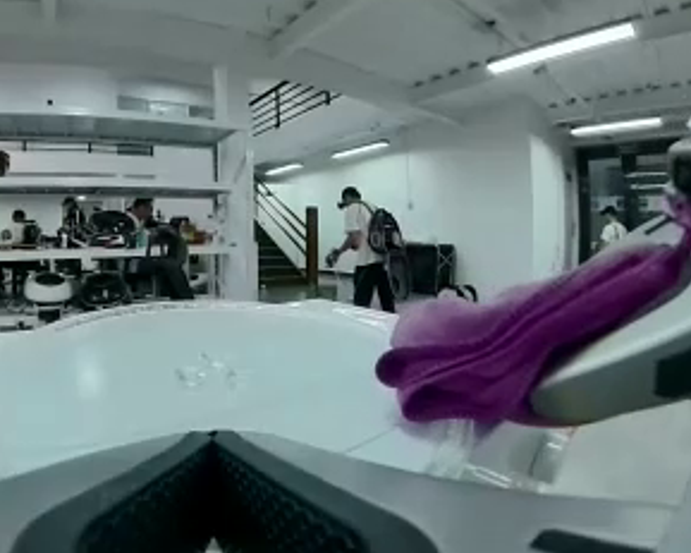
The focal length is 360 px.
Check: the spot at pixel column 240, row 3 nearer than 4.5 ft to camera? No.
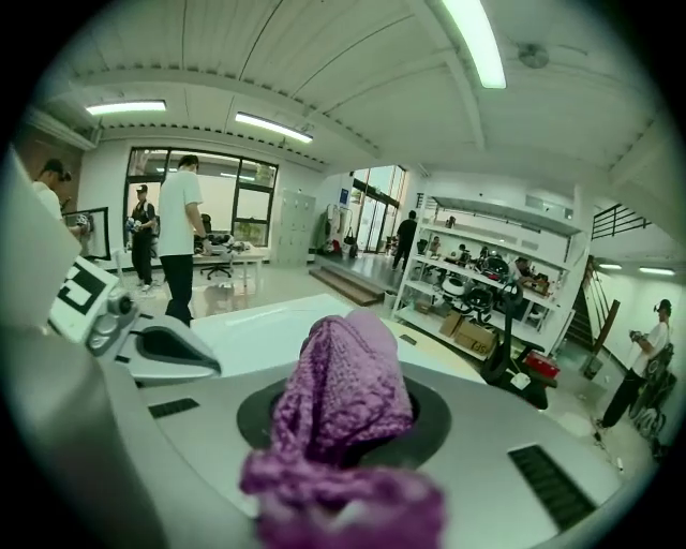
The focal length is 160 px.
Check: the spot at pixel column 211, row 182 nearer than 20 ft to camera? Yes.
